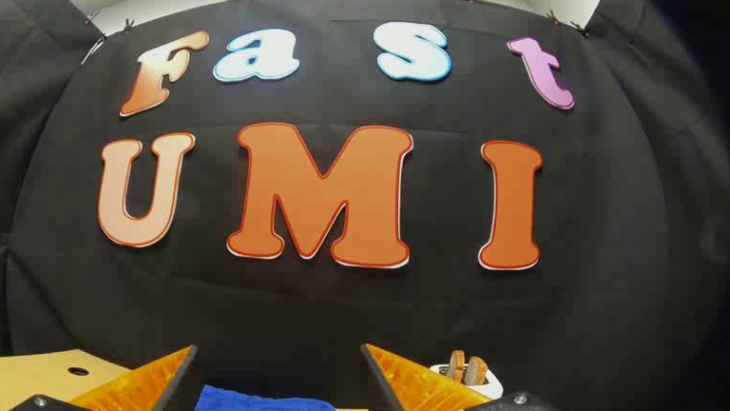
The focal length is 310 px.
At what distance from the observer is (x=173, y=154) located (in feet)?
1.970

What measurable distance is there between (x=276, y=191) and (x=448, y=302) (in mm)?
418

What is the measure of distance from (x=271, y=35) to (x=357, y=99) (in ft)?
1.422

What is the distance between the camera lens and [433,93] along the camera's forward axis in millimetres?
700

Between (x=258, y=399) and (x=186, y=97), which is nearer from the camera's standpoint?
(x=258, y=399)

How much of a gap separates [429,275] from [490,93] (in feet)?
1.799

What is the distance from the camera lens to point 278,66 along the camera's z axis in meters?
0.734

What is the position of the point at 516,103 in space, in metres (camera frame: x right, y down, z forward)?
(0.433, -0.305, 0.711)

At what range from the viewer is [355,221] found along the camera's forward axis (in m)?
0.577

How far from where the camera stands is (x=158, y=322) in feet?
1.630

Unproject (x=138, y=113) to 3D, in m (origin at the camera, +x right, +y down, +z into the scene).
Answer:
(-0.610, -0.311, 0.642)

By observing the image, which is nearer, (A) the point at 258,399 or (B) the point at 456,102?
(A) the point at 258,399

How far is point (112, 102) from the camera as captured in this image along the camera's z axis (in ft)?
2.134

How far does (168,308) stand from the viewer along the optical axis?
50.8 centimetres

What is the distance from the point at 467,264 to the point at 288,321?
368 mm

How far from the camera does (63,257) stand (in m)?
0.478

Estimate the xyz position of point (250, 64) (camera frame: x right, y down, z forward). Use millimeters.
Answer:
(-296, -465, 738)

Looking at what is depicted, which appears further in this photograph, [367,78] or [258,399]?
[367,78]

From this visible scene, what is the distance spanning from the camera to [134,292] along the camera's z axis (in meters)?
0.506

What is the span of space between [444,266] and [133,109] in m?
0.917

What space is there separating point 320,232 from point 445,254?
246 mm
